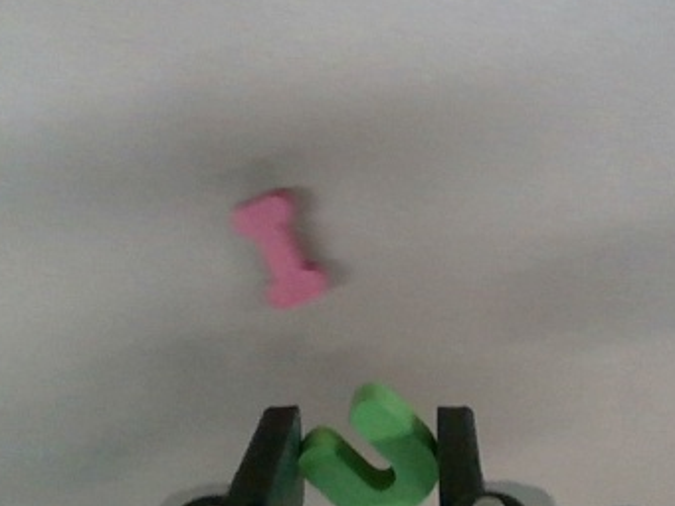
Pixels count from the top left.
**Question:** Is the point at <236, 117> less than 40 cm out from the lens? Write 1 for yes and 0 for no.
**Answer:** 1

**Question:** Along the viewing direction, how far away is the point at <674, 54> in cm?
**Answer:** 19.6 cm

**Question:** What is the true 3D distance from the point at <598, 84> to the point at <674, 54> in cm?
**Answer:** 2.2 cm

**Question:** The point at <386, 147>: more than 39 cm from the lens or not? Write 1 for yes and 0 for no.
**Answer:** 0

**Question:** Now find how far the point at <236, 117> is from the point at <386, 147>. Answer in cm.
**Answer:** 4.3 cm

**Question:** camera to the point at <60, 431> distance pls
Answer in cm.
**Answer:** 25.3 cm

